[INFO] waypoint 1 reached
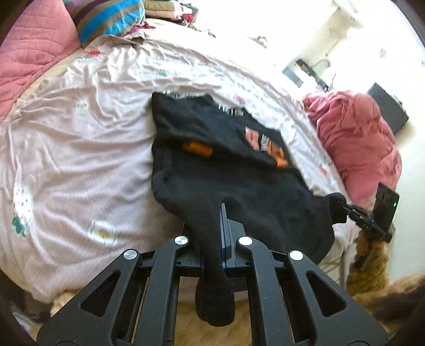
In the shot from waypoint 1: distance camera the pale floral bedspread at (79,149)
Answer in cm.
18.5 cm
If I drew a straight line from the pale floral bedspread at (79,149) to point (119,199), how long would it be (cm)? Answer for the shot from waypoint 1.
10.9 cm
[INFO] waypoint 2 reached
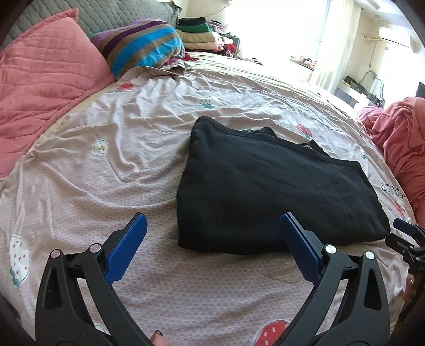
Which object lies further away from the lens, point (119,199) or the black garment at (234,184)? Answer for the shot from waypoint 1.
the black garment at (234,184)
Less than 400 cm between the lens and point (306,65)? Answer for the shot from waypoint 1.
yes
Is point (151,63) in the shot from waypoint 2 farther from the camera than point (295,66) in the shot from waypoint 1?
no
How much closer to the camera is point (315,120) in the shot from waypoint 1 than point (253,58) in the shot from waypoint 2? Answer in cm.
111.0 cm
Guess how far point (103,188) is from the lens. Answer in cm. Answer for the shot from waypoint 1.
17.2 cm
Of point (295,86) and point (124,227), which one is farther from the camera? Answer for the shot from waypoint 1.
point (295,86)
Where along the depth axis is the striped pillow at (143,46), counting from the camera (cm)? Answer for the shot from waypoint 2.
47.6 cm
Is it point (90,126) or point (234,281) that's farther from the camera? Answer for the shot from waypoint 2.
point (90,126)
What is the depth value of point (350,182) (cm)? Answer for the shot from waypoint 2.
25.0 cm
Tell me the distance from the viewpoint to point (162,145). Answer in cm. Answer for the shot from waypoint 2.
25.4 cm
